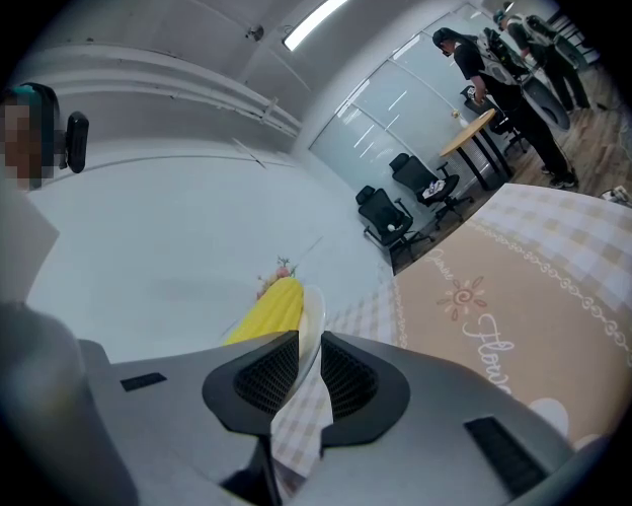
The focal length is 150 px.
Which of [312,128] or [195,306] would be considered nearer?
[195,306]

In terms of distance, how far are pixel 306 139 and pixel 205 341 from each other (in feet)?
9.995

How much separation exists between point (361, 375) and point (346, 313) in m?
0.592

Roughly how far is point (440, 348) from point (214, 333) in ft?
1.902

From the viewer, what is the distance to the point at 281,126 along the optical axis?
1930mm

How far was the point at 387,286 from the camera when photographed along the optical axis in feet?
1.719

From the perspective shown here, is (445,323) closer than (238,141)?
Yes

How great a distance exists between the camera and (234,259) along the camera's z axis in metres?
0.619

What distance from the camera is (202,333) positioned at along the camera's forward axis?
1.217ft

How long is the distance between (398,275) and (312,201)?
1377 mm

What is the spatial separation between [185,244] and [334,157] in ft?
8.405

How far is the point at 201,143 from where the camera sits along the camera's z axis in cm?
100.4

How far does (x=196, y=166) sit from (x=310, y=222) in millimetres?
966

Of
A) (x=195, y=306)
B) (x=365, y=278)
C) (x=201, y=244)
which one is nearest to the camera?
(x=195, y=306)

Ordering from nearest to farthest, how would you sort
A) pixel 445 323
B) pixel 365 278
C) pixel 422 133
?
1. pixel 445 323
2. pixel 365 278
3. pixel 422 133

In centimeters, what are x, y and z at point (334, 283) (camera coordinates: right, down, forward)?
(11.8, 19.2, 95.1)

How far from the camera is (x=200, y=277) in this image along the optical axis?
0.474 meters

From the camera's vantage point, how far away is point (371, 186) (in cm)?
229.4

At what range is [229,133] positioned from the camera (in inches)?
60.22

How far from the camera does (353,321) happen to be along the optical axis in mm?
518

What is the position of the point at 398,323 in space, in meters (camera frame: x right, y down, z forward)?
(0.210, 0.180, 0.343)

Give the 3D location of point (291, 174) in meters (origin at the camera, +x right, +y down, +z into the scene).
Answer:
(-0.321, -1.018, 1.863)

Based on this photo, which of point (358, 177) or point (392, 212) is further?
point (358, 177)
